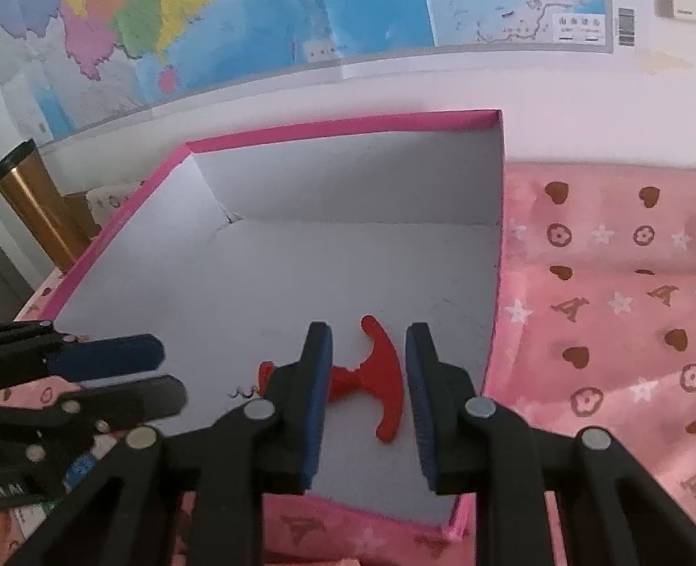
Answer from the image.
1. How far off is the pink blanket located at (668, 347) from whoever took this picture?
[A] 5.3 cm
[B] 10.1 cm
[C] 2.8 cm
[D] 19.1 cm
D
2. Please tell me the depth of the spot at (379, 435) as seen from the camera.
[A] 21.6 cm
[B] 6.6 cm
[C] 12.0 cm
A
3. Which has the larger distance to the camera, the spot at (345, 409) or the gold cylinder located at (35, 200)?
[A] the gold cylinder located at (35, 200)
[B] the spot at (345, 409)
A
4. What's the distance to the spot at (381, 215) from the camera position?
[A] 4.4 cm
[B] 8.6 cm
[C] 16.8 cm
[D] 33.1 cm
D
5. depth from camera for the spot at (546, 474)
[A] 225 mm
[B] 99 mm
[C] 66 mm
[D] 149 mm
C
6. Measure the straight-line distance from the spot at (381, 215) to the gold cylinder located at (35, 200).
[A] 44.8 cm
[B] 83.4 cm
A
